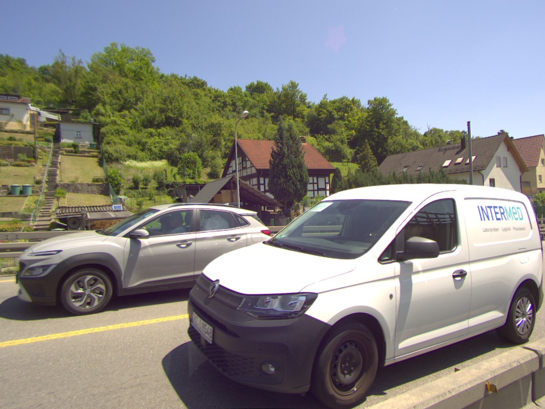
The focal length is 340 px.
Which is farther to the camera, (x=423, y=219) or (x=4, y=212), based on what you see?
(x=4, y=212)

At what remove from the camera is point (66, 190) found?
108 feet

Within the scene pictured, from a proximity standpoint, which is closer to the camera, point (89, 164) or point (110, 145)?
point (89, 164)

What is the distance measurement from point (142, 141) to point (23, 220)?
27908 mm

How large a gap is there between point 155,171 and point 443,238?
39.8 metres

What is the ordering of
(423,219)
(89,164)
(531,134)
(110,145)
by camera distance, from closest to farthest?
(423,219)
(89,164)
(110,145)
(531,134)

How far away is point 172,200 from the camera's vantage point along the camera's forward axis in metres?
33.5

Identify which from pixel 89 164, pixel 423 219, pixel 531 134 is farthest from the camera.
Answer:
pixel 531 134

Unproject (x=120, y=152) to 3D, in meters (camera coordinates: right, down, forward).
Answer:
(-20.29, -6.64, 44.38)

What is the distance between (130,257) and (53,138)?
5547 cm

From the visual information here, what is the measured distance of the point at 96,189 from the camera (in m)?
34.2

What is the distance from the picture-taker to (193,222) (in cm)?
551

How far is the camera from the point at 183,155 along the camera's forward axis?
44.8 meters

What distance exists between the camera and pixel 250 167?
119ft

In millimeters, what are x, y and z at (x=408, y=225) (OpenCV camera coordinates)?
(2047, 303, 5102)

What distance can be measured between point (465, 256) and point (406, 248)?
0.62 meters

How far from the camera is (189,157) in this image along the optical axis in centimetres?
4477

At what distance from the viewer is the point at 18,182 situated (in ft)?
98.2

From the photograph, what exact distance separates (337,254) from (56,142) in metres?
55.2

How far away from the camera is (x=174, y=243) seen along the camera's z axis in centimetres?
521

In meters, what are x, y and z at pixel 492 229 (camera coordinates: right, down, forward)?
(2.59, 0.28, 4.00)

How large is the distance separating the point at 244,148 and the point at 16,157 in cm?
2614

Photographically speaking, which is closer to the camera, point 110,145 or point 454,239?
point 454,239
